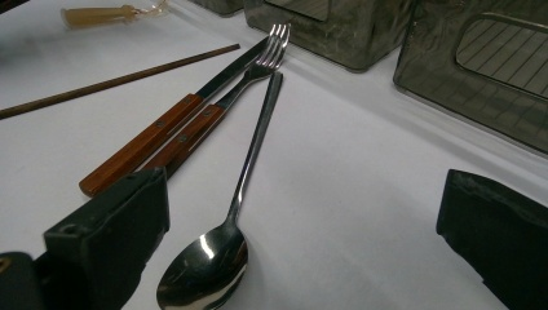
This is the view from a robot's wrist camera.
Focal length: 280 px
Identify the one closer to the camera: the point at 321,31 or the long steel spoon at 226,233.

The long steel spoon at 226,233

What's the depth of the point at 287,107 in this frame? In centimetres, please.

Roughly 20.3 cm

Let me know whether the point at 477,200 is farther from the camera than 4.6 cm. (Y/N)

Y

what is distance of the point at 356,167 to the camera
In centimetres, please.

Roughly 16.3 cm

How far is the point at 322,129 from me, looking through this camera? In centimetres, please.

Roughly 18.6 cm

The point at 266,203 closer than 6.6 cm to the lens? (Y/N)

N

